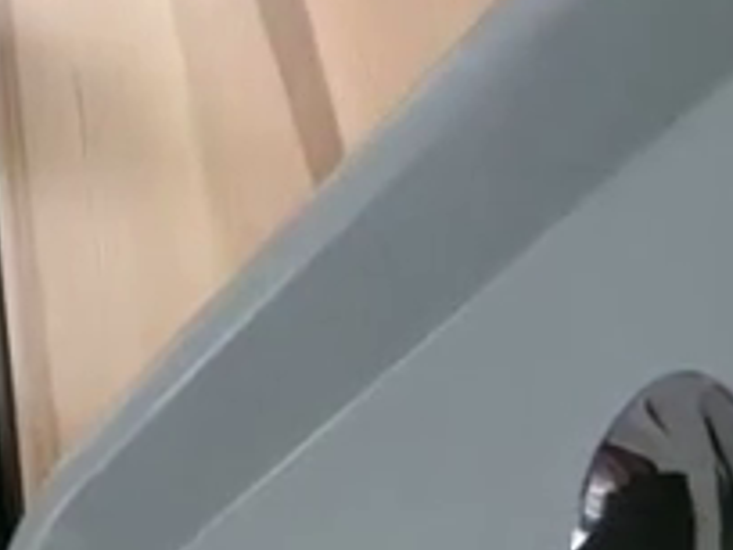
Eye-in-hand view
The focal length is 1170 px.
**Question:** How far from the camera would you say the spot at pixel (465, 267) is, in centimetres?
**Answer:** 18.4 centimetres

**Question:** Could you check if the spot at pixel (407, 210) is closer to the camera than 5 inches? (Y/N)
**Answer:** N

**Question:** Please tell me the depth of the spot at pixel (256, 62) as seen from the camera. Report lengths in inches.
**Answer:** 10.0 inches

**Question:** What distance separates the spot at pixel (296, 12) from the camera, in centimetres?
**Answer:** 24.5 centimetres

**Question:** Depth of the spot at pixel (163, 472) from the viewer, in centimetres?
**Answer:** 23.1 centimetres

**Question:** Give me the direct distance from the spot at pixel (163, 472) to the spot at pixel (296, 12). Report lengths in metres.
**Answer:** 0.095 metres

